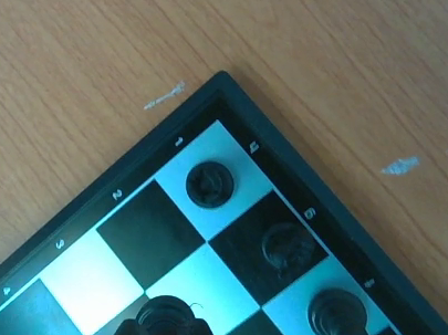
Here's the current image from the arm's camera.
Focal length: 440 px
- Not the pixel distance, the real one: how far is the small pale scratch @ (x=178, y=87) from the small black pawn @ (x=210, y=181) (centimeters)?
- 4.7 cm
- Guess how far the small pale scratch @ (x=178, y=87) is from the lens. Answer in centimeters.
- 18.0 cm
- How wide is the small black pawn @ (x=210, y=181), so I know how far to open the claw (centimeters)?
- 1.7 cm
- How much distance separates the camera from the small black pawn @ (x=210, y=181) (centimeters)?
- 15.7 cm
